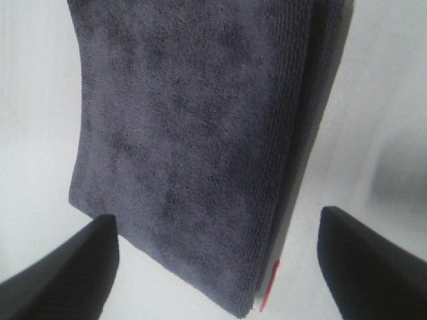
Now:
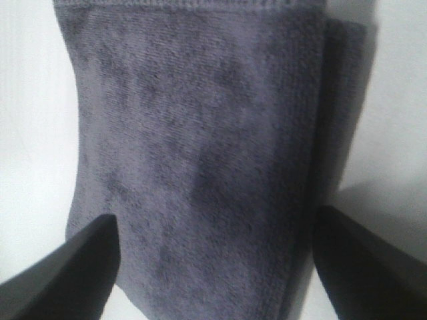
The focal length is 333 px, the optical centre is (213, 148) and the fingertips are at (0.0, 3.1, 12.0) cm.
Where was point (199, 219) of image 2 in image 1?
[201, 163]
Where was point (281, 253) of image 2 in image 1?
[273, 179]
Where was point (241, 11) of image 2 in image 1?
out of view
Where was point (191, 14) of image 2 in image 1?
out of view
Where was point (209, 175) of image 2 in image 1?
[211, 125]
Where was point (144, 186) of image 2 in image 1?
[150, 141]
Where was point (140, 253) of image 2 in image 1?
[146, 200]
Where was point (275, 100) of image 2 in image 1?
[272, 53]
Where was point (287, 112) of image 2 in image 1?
[282, 63]
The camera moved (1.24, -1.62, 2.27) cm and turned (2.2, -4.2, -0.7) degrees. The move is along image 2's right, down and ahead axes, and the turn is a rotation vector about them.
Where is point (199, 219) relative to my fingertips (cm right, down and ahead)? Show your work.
In image 1: (201, 163)
Lens distortion: small
Corrected for the turn = (201, 163) rotated by (-2.2, 4.2, 0.7) degrees = (225, 176)
Shift in y = 176 - 219 = -43 px
Pixels from centre = 176 - 148 = 28 px
Depth = (focal length * move down - pixels from centre * move ahead) / shift = (333 * (-1.62) - 28 * 2.27) / (-43) = (-539.46 - 63.56) / (-43) = -603.02 / (-43) = 14.0 cm
Right of the camera = (x - centre x) * depth / focal length = (199 - 213) * 14.0 / 333 = -0.6 cm
Down from the camera = (y - centre y) * depth / focal length = (219 - 148) * 14.0 / 333 = 3.0 cm
From the fingertips = (right, down, depth) - fingertips = (-0.6, 3.0, 14.0) - (0.0, 3.1, 12.0) = (-0.6, -0.1, 2.0) cm
Is that point where the fingertips would close? no
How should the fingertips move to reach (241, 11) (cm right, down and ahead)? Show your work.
In image 1: out of view, so can't triangulate
Depth: about 11.1 cm
Right of the camera = (x - centre x) * depth / focal length = (241 - 213) * 11.1 / 333 = 0.9 cm
Down from the camera = (y - centre y) * depth / focal length = (11 - 148) * 11.1 / 333 = -4.6 cm
From the fingertips = (right, down, depth) - fingertips = (0.9, -4.6, 11.1) - (0.0, 3.1, 12.0) = (0.9, -7.7, -0.9) cm
Is that point where the fingertips would close? no
